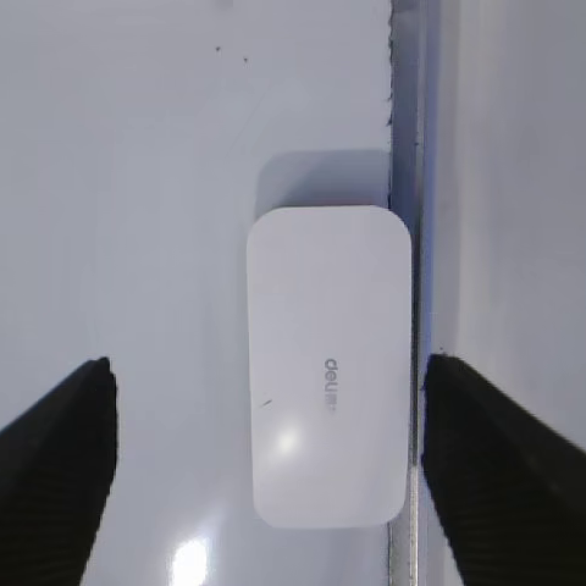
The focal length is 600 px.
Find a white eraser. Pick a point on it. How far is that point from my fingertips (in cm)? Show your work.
Where the fingertips would meet: at (269, 396), depth: about 12.1 cm
White eraser: at (327, 267), depth: about 22.2 cm
Ahead = object depth - fingertip depth = 22.2 - 12.1 = 10.1 cm
Right of the fingertips: about 2.1 cm
Down from the fingertips: about -2.6 cm
Straight-line distance = sqrt(ahead^2 + right^2 + down^2) = sqrt(10.1^2 + 2.1^2 + (-2.6)^2) = 10.6 cm
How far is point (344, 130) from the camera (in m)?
0.237
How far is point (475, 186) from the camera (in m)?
0.250
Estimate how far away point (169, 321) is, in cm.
25.4
